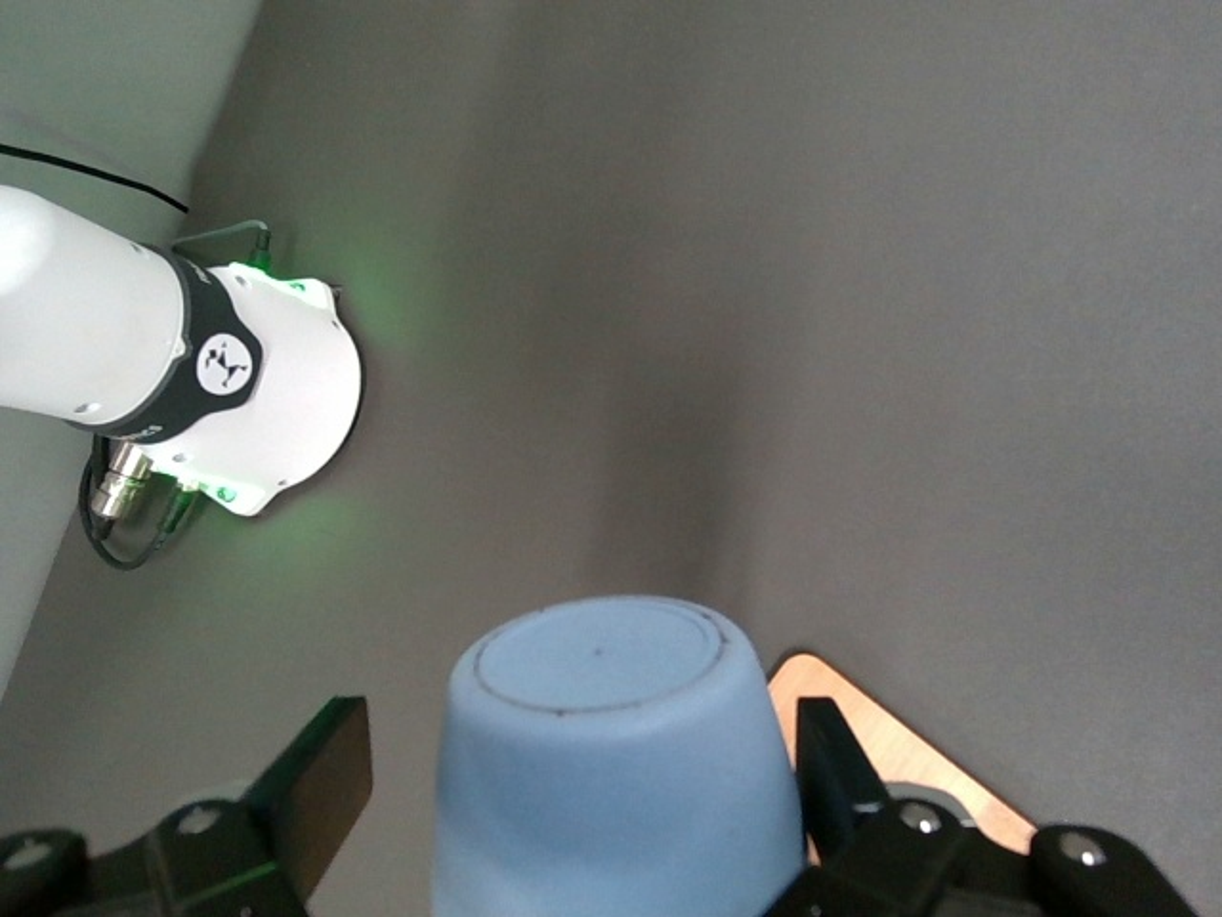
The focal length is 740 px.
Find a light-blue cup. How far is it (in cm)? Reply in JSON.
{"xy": [617, 778], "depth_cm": 12.5}
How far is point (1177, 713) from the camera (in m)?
0.359
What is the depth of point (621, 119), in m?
0.526
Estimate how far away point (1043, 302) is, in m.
0.415
